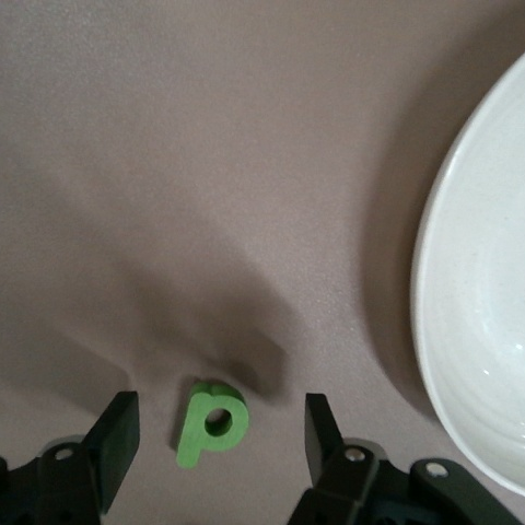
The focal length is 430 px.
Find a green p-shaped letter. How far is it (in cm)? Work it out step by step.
Location: (203, 432)
Endpoints: (183, 421), (243, 435)
Apparent size = sqrt((243 - 183)^2 + (435 - 421)^2) = 62 px
Real size ≈ 2.3 cm
Distance from the camera = focal length * real size / apparent size = 430 * 2.3 / 62 = 16.0 cm
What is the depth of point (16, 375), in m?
0.149
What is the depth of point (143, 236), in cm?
14.6
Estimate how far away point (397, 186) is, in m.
0.157
